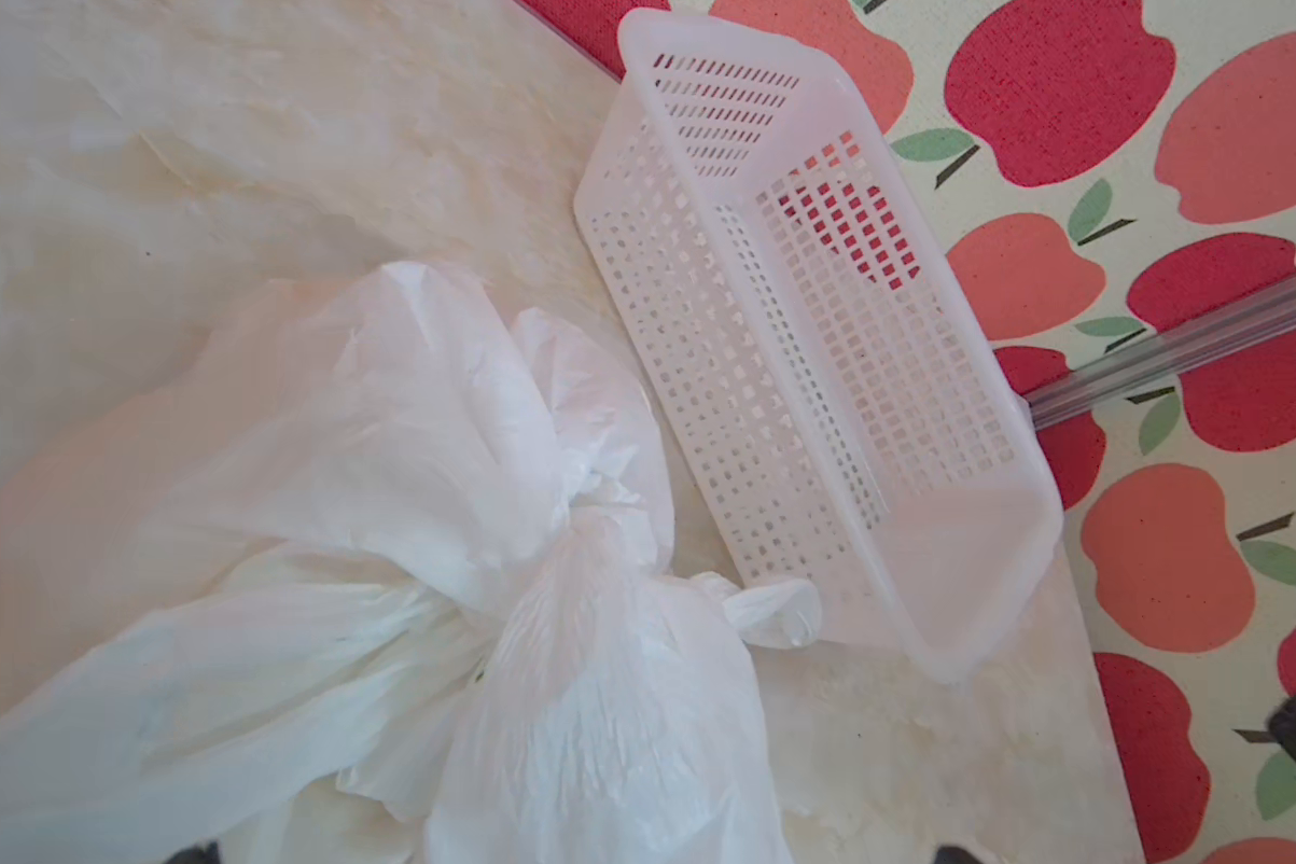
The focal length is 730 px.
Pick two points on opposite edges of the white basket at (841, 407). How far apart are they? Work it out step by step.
True span ≈ 35.0 cm
Edges: (656, 12), (968, 671)
Span in the image = √((968 − 656)² + (671 − 12)²) = 729 px
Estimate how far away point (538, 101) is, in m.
0.47
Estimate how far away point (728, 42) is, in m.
0.43
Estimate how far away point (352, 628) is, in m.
0.17
